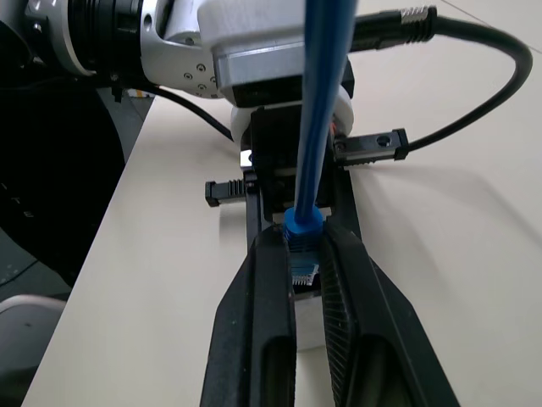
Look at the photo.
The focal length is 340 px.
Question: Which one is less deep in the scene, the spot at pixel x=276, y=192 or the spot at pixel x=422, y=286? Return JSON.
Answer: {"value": "spot at pixel x=276, y=192"}

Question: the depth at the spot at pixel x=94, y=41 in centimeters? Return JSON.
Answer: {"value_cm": 19}

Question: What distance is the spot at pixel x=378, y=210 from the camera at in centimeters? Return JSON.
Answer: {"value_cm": 21}

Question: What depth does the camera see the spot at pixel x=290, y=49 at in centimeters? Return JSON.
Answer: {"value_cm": 9}

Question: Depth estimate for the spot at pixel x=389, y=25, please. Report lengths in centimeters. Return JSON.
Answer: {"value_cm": 10}

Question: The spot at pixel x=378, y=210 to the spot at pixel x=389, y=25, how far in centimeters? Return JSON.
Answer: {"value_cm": 13}

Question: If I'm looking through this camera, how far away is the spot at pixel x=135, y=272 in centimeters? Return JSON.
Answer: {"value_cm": 20}

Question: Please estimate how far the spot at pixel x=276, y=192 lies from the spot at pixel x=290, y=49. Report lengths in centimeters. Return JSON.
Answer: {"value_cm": 7}

